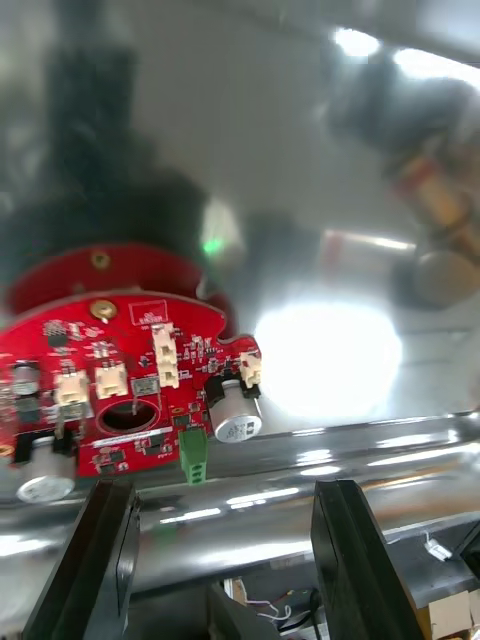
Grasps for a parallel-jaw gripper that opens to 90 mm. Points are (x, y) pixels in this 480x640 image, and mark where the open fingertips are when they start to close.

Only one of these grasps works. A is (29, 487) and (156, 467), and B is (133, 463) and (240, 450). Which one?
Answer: B

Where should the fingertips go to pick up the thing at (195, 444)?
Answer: [[148, 456], [229, 447]]

